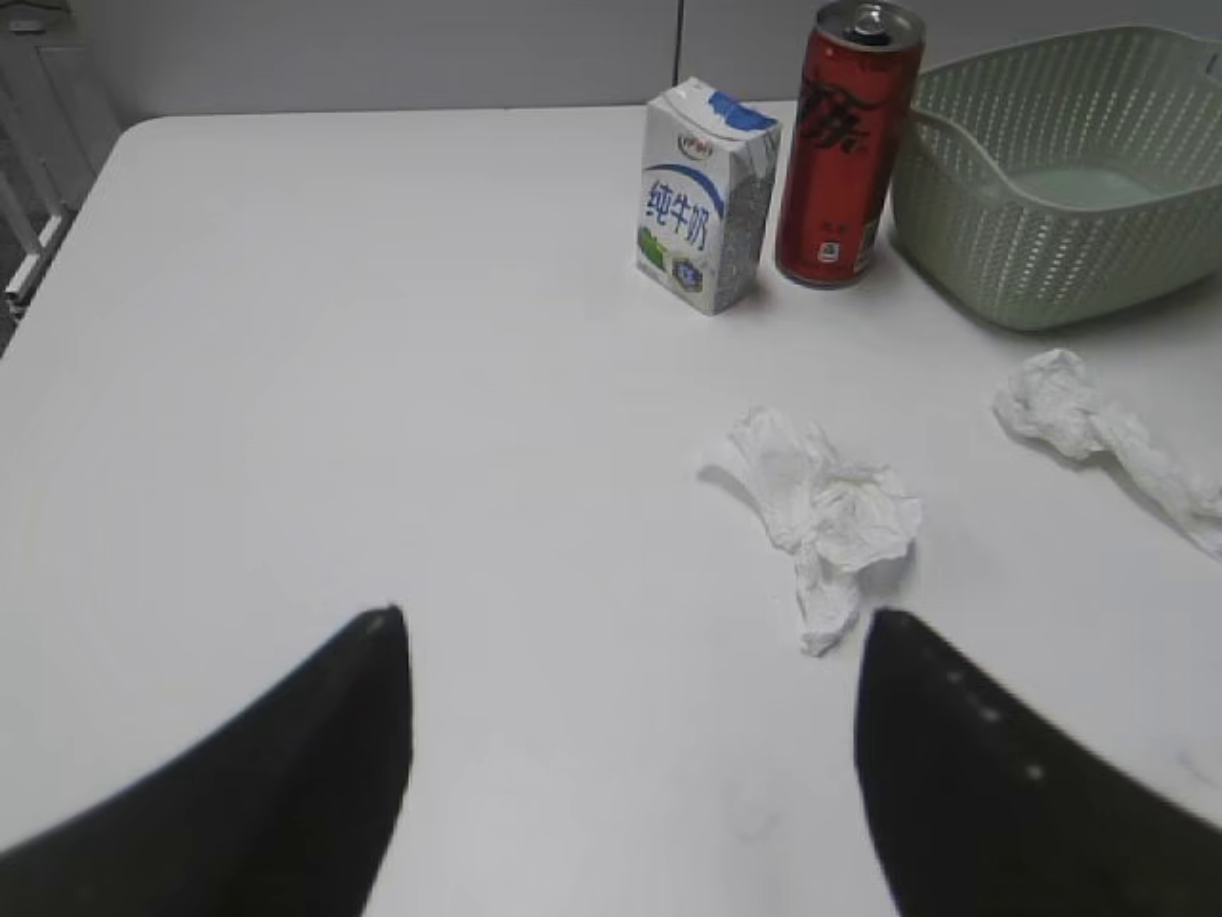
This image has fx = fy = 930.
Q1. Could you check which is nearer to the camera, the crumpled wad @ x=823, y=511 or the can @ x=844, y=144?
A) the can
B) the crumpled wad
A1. B)

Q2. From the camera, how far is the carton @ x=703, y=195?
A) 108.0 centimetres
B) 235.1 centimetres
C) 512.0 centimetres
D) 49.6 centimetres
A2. D)

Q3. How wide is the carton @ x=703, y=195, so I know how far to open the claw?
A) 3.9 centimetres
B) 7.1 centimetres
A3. B)

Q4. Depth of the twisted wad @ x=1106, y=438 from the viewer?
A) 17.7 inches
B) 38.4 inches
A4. A)

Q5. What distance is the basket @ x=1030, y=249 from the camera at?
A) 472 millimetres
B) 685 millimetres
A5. A)

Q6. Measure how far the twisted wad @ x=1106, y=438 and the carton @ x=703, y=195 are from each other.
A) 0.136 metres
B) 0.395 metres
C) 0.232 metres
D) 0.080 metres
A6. C)

